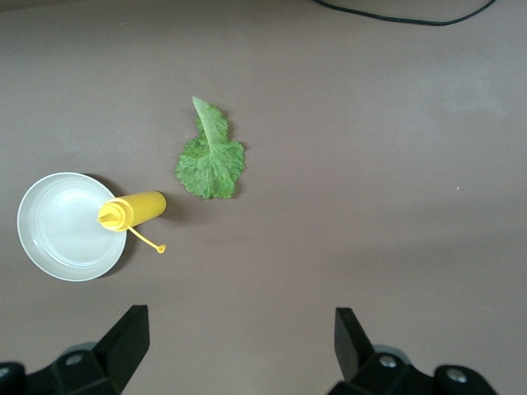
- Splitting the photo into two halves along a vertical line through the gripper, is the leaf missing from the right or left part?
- Right.
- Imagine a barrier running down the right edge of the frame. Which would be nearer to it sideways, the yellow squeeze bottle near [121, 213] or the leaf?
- The leaf.
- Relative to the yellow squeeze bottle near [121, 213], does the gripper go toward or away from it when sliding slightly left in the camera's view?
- Toward.
